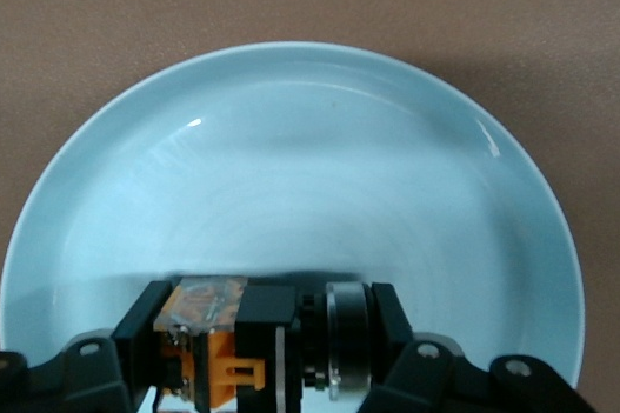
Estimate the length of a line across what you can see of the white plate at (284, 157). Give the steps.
Physical size ≈ 16.5 cm
Edge pixels: (29, 196), (562, 217)
Size in pixels = √((562 − 29)² + (217 − 196)²) = 533 px
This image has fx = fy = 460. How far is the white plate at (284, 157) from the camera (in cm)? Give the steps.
Distance from the camera = focal length × physical size / size in pixels = 460 × 16.5 / 533 = 14.2 cm
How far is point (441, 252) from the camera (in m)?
0.155
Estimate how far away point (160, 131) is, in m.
0.148
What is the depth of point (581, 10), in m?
0.153
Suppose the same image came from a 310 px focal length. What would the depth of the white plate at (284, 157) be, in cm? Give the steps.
Distance from the camera = focal length × physical size / size in pixels = 310 × 16.5 / 533 = 9.6 cm
